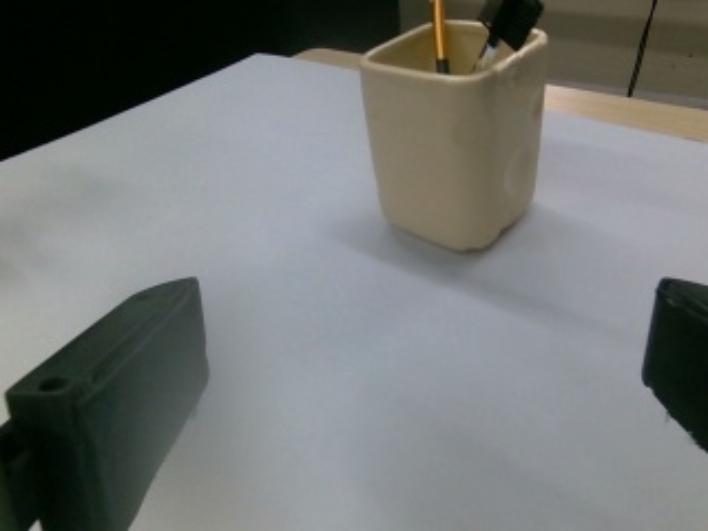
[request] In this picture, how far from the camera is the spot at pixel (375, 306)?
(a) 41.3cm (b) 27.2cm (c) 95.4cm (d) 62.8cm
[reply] b
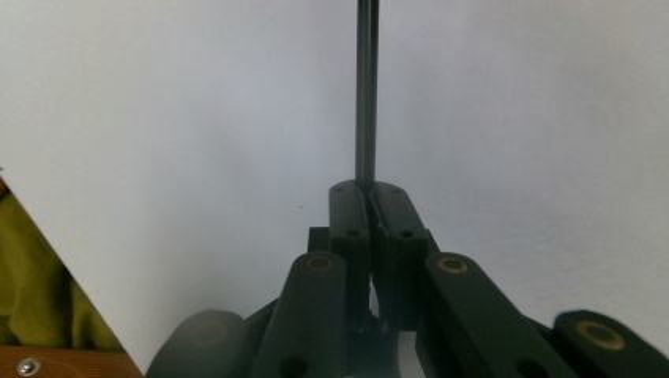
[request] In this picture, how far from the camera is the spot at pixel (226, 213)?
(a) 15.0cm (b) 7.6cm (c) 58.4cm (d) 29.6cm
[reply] a
